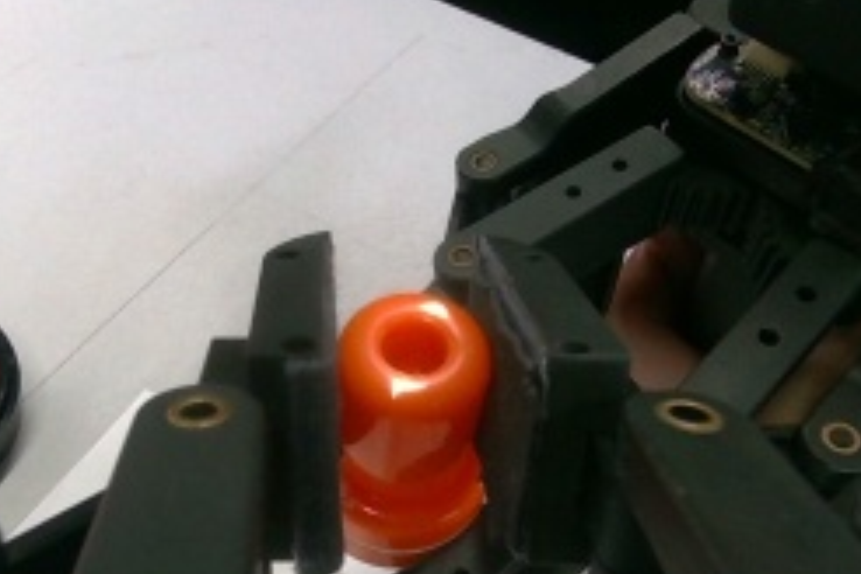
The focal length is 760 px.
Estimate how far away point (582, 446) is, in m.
0.081
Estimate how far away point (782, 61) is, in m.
0.129
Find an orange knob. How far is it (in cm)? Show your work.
Position in the image: (414, 348)
Edge pixels: (414, 295), (414, 561)
Size in the image = 561 - 295 = 266 px
Physical size: about 3.4 cm
Depth = focal length * physical size / size in the image = 760 * 3.4 / 266 = 9.7 cm
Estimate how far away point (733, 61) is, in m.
0.131
